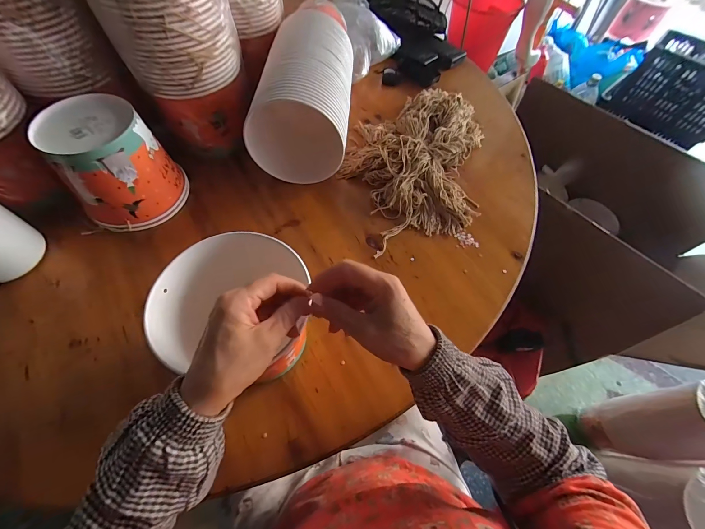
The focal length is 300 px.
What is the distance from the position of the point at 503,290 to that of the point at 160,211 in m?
0.574

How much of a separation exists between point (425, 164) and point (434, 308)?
0.890ft

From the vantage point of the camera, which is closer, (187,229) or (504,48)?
(187,229)

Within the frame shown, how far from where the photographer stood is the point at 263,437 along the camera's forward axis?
1.200ft

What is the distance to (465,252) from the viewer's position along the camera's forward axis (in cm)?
51.0

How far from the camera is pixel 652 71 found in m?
1.342

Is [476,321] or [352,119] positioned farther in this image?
[352,119]

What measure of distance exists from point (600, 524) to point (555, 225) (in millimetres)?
634

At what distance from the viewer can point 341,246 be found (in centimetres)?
51.0

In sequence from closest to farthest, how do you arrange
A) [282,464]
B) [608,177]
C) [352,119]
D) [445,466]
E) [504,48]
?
[282,464]
[445,466]
[352,119]
[608,177]
[504,48]

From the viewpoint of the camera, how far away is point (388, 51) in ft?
2.488

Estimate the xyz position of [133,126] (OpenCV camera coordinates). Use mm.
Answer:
(-307, -193, 424)

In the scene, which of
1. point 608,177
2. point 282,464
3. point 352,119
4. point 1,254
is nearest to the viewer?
point 282,464

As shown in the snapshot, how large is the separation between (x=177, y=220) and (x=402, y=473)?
1.775ft

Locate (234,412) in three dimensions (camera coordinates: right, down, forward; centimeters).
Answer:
(-14.5, 18.2, 37.1)

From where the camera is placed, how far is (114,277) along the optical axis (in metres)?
0.466

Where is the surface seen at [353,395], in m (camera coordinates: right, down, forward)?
(0.001, 0.172, 0.398)

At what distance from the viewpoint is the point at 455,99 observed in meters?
0.630

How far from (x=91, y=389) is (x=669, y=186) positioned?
49.20 inches

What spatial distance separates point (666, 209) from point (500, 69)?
5.347 feet

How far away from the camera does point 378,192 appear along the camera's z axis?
550mm

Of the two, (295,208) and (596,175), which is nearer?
(295,208)

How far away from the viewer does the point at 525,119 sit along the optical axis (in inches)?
37.91
